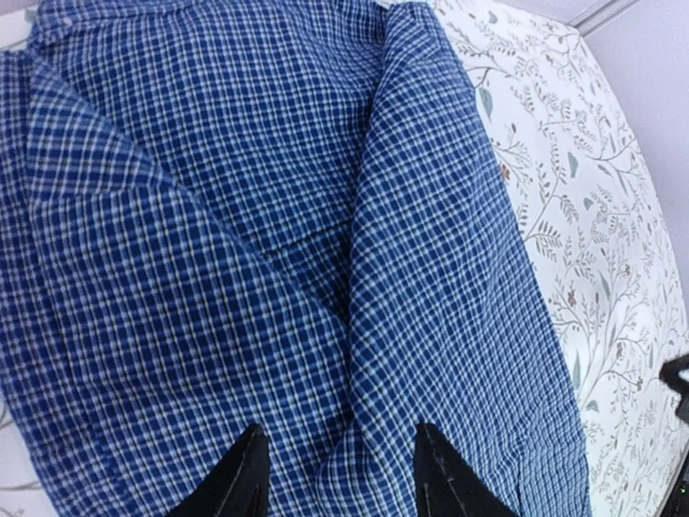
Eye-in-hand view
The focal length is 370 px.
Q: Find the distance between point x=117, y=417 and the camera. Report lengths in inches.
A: 4.2 inches.
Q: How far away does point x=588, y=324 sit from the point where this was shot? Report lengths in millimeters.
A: Close to 253 millimeters.
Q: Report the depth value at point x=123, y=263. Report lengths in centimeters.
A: Approximately 11.1 centimeters.
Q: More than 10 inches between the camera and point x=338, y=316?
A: Nope.
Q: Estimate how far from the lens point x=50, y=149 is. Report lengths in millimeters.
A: Looks like 101 millimeters.
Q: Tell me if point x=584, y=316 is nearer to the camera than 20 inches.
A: Yep.
